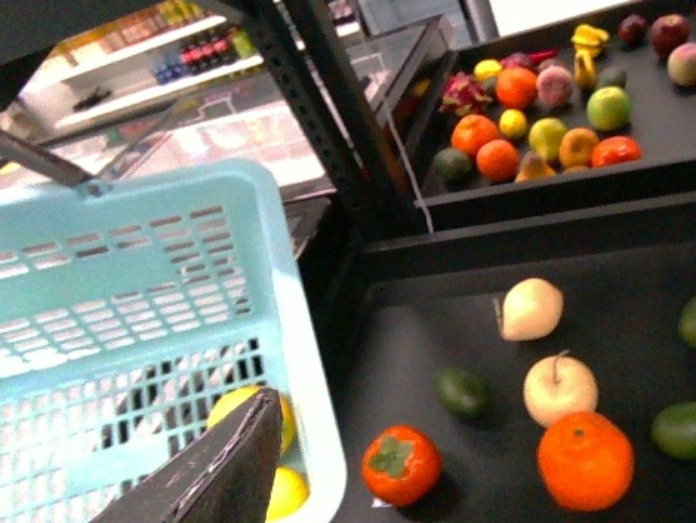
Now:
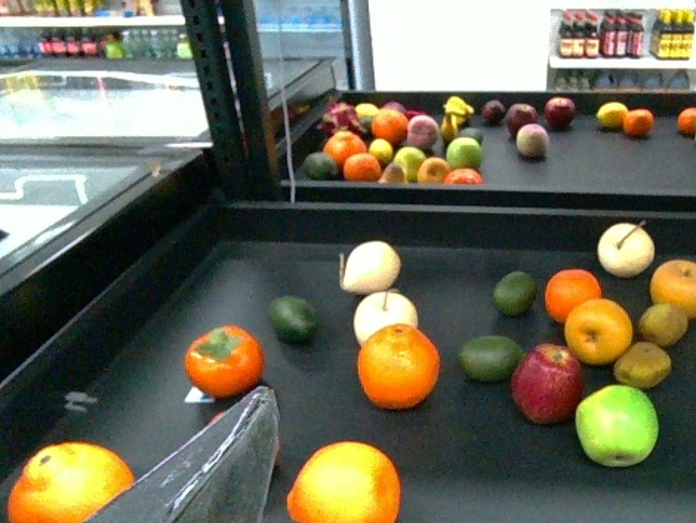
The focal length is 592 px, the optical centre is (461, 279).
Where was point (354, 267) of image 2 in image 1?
[512, 315]
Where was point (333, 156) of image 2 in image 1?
[463, 148]
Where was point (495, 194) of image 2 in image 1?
[658, 173]
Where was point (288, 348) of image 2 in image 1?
[460, 426]
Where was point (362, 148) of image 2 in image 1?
[491, 131]
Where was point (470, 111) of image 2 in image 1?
[604, 38]
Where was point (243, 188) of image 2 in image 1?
[380, 228]
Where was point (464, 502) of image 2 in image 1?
out of view
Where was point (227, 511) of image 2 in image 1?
on the gripper
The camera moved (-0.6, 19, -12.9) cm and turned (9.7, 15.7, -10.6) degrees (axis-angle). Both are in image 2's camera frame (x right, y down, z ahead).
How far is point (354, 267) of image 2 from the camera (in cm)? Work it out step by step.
In image 1: (512, 315)
Lens distortion: small
With the camera's turn undone = (512, 315) rotated by (-9.7, -15.7, 10.6) degrees = (331, 413)
Disparity in y = 413 - 267 = 146 px
Pixels from centre = 413 - 279 = 134 px
Depth = (focal length * move down - pixels from centre * move ahead) / disparity = (592 * 19 - 134 * (-12.9)) / 146 = (11248 - (-1728.6)) / 146 = 12976.6 / 146 = 88.9 cm
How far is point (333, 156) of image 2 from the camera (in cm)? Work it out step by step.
In image 1: (463, 148)
Lens distortion: small
With the camera's turn undone = (463, 148) rotated by (-9.7, -15.7, 10.6) degrees = (315, 235)
Disparity in y = 235 - 156 = 79 px
Pixels from centre = 235 - 279 = -44 px
Depth = (focal length * move down - pixels from centre * move ahead) / disparity = (592 * 19 - (-44) * (-12.9)) / 79 = (11248 - 567.6) / 79 = 10680.4 / 79 = 135.2 cm
